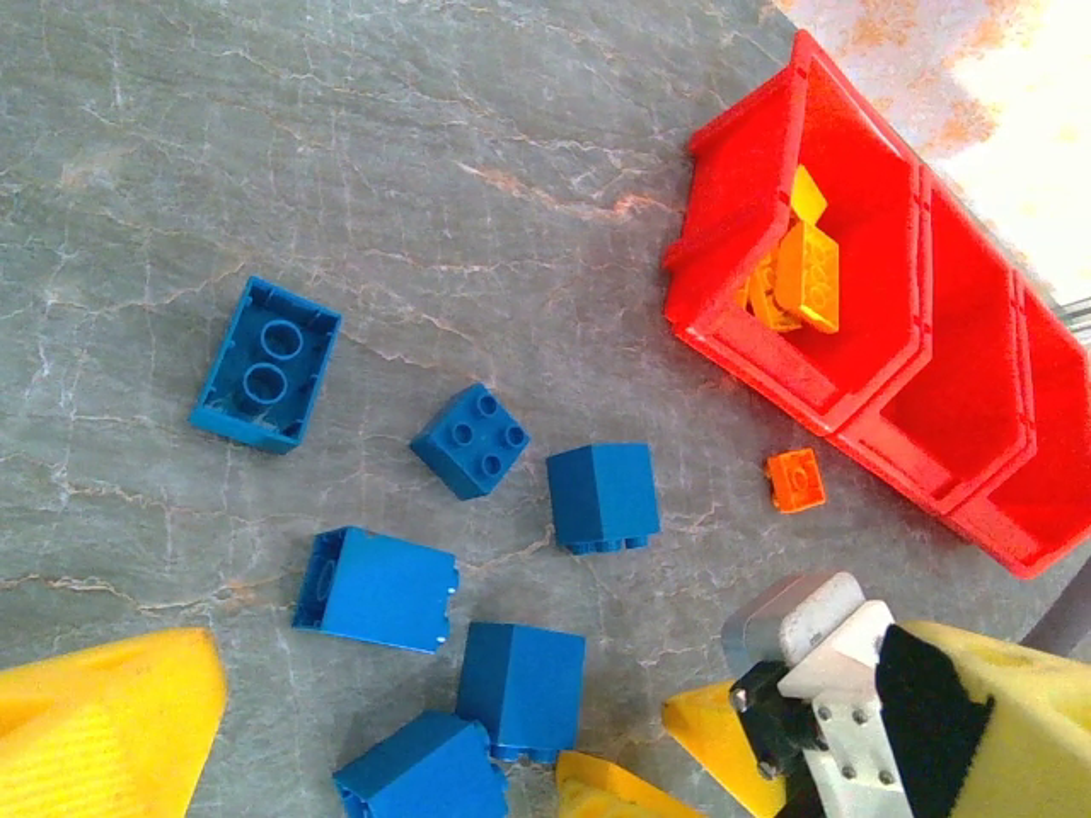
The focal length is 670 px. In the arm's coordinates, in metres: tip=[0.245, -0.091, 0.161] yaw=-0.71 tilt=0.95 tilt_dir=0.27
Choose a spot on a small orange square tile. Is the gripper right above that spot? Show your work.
Small orange square tile: pixel (795, 479)
Going straight down, the gripper lands at: (258, 634)
Offset right in the picture: about 0.272 m
Offset up in the picture: about 0.074 m
Picture right, in the arm's axes = (cos(yaw), sin(yaw)) = (cos(-0.71), sin(-0.71)) = (0.758, -0.652)
Picture up, in the arm's axes = (-sin(yaw), cos(yaw)) = (0.652, 0.758)
Move = offset right * picture right + offset up * picture up = 0.272 * (0.758, -0.652) + 0.074 * (0.652, 0.758) = (0.254, -0.121) m
Target = tip + move = (0.245, -0.091) + (0.254, -0.121) = (0.499, -0.212) m
Length of the move = sqrt(0.254^2 + (-0.121)^2) = 0.281 m
Lined up (within 0.02 m)? 0.281 >= 0.02, so no
